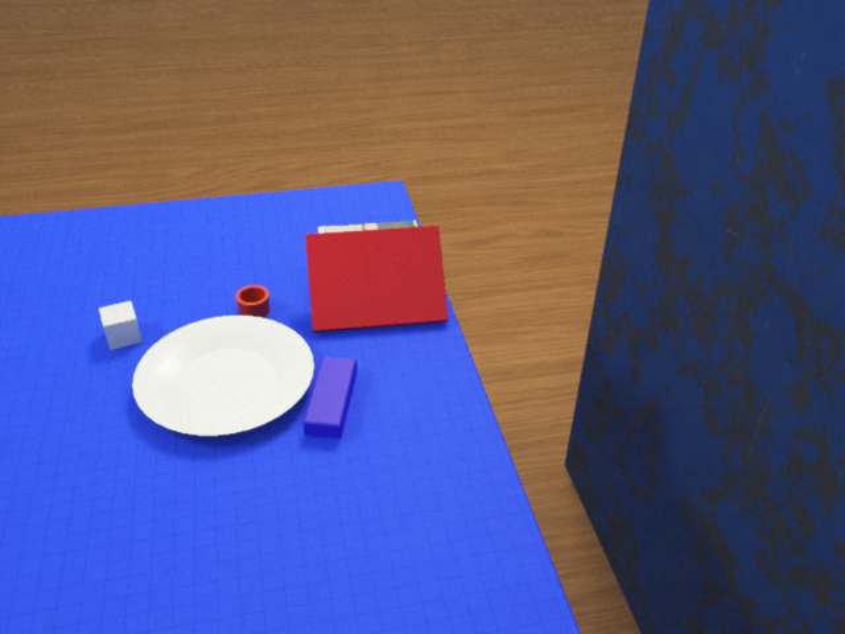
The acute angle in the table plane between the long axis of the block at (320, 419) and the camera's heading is 5°.
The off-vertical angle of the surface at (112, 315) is 90°.
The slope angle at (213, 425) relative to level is 18°.
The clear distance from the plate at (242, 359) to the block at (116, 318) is 2.9 cm.
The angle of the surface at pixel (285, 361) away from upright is 68°.
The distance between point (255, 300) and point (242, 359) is 9.2 cm.
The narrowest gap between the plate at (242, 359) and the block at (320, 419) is 0.4 cm.
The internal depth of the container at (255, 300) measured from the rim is 1.9 cm.
